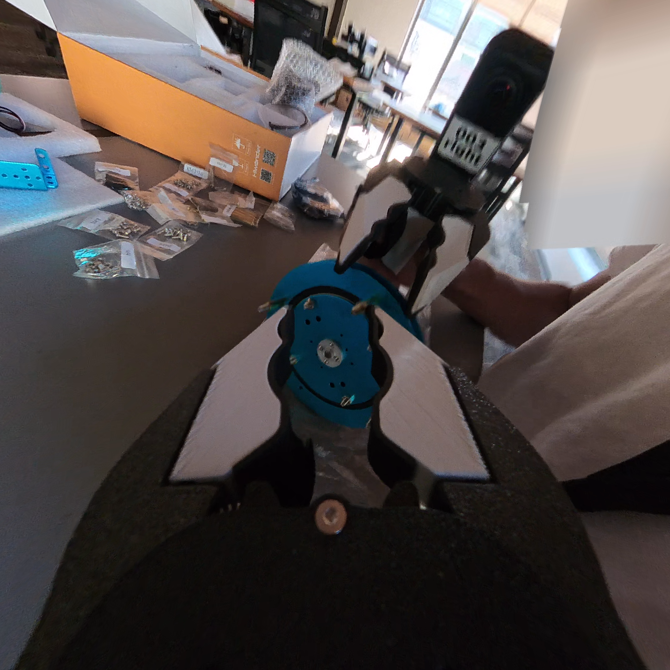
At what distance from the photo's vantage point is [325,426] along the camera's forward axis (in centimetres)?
22.1

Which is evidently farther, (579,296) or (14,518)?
(579,296)

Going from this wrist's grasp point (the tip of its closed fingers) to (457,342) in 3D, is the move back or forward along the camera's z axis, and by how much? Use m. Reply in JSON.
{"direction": "forward", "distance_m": 0.204}

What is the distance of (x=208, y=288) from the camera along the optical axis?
0.886 ft

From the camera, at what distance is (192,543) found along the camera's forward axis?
0.05 metres

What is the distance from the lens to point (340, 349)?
0.599ft

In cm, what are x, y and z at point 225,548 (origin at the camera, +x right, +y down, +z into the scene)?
(-1.8, 3.6, 4.7)

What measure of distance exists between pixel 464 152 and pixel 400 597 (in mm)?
271

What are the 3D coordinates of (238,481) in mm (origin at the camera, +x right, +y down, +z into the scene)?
(-22, 33, 63)

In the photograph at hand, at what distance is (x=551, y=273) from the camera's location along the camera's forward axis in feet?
10.01

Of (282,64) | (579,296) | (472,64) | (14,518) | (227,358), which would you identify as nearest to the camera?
(227,358)

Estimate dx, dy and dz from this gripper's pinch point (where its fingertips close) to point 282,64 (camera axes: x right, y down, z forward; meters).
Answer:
(-0.098, -0.487, 0.368)

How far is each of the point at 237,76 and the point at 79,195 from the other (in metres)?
0.48

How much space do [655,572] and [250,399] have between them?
0.18m

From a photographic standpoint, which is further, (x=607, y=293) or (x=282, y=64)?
(x=282, y=64)

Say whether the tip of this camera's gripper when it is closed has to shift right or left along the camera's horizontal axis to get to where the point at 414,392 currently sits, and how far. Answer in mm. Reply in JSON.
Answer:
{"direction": "right", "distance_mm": 24}

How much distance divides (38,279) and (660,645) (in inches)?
15.75

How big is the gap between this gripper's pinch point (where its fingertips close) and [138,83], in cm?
42.7

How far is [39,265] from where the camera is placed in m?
0.22

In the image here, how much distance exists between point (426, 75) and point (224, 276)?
6.13 metres

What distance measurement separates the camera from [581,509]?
146mm

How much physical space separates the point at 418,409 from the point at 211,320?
0.715ft

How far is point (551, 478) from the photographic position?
0.202 feet

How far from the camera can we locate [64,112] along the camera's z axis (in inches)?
14.99

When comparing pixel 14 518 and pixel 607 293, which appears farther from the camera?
pixel 607 293

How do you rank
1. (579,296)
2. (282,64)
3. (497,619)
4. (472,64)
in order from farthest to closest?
(472,64) → (282,64) → (579,296) → (497,619)

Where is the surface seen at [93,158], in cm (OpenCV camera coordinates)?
(-28.9, -21.1, 33.6)
